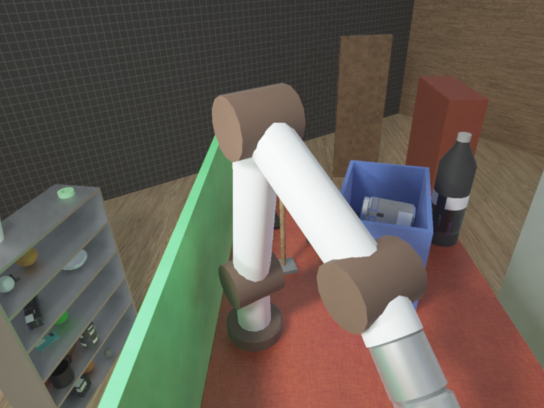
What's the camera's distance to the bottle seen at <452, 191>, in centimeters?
98.5
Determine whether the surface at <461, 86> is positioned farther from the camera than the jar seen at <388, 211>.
Yes
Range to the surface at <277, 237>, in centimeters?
113.6
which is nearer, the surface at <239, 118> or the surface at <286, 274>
surface at <239, 118>
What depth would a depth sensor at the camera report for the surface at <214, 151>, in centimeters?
96.6
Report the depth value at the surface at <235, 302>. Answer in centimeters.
73.5
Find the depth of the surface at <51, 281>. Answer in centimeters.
161.2
